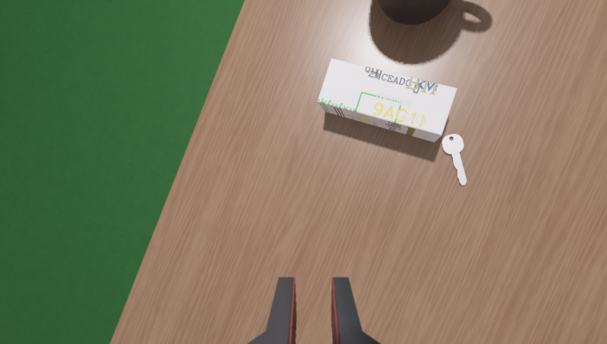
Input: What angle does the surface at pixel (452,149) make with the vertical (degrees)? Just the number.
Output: 89
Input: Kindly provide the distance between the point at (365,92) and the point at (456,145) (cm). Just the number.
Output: 10.0
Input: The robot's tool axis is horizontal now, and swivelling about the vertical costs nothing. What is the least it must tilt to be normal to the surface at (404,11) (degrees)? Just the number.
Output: 6
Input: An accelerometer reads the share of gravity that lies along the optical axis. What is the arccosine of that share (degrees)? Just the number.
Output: 14
